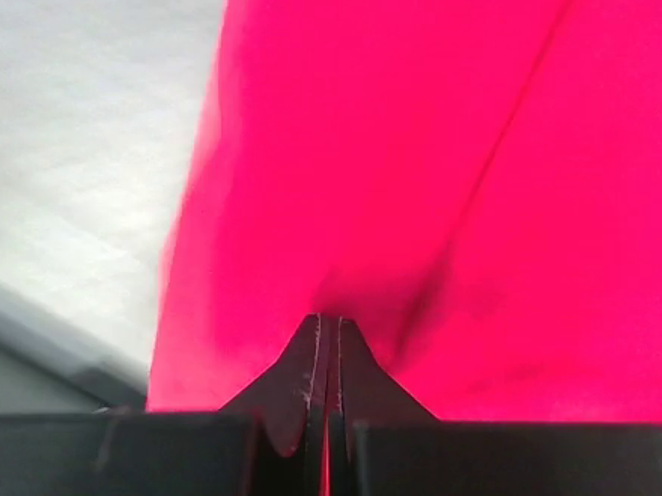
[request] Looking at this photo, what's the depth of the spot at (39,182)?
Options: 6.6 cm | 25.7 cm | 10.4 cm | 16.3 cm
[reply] 16.3 cm
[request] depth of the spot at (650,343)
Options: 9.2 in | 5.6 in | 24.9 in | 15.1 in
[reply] 5.6 in
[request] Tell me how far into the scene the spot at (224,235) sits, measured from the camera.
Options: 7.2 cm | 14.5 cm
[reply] 14.5 cm
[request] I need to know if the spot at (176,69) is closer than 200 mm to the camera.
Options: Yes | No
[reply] Yes
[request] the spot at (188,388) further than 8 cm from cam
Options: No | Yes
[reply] Yes
